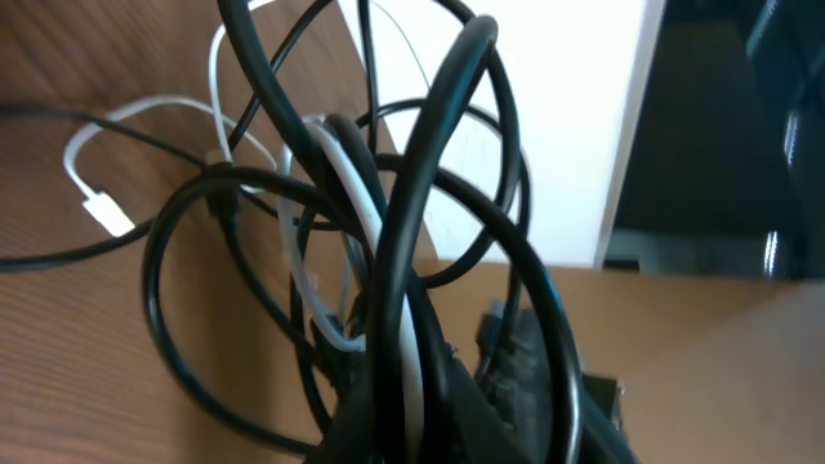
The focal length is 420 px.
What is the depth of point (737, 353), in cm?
75.0
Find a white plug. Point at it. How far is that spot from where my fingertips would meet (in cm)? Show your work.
Where the fingertips would meet: pixel (411, 380), depth ≈ 9.5 cm
White plug: pixel (101, 206), depth ≈ 26.2 cm
Ahead = object depth - fingertip depth = 26.2 - 9.5 = 16.7 cm
Right of the fingertips ≈ -19.8 cm
Down from the fingertips ≈ -5.0 cm
Distance = sqrt(ahead^2 + right^2 + down^2) = sqrt(16.7^2 + (-19.8)^2 + (-5.0)^2) = 26.4 cm
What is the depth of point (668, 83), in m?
0.61
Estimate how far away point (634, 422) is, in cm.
72.3
